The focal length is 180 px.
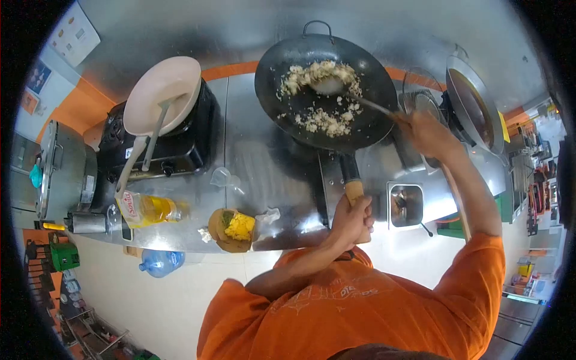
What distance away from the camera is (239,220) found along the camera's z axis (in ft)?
1.863

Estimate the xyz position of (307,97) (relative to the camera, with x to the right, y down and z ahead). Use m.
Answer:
(0.046, -0.255, 0.516)

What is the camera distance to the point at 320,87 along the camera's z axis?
0.521 m

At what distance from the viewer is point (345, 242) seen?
304 mm

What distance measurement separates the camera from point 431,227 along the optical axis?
1.415 m

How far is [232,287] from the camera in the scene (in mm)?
318

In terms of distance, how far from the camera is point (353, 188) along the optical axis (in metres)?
0.354

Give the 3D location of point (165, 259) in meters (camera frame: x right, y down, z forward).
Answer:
(-0.930, 0.573, 1.028)

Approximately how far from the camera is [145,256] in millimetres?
924

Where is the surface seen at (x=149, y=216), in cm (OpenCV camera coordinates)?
(-42.6, 10.5, 42.3)

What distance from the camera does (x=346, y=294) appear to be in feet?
0.833

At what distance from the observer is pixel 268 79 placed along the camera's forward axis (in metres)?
0.444
